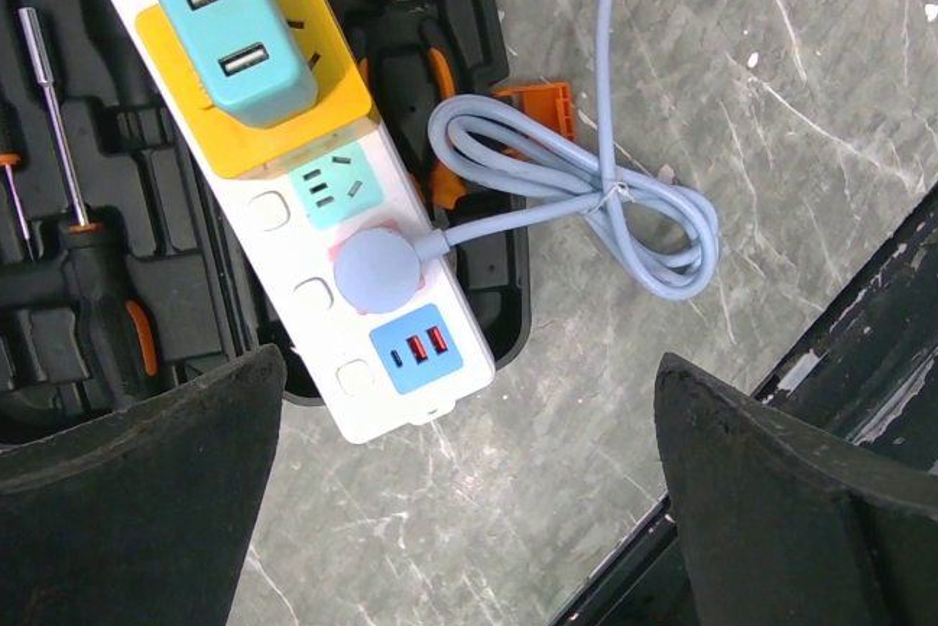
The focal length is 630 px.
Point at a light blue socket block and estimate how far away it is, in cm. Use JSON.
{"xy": [268, 93], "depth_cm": 16.7}
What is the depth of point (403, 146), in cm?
31.6
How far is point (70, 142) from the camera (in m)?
0.30
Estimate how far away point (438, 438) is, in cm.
36.5
